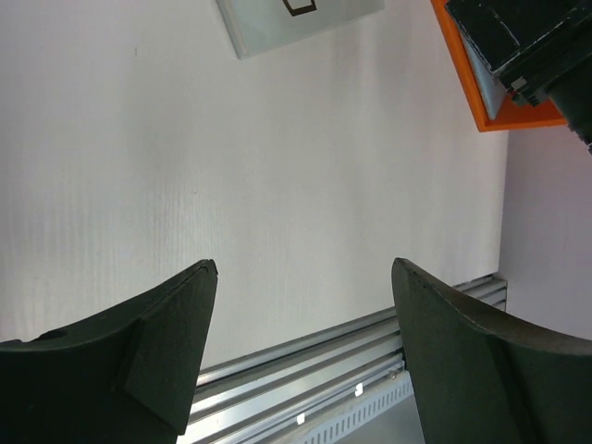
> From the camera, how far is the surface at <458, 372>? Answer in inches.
3.3 inches
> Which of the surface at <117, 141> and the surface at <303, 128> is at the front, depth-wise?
the surface at <117, 141>
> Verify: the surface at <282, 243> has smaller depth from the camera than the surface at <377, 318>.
yes
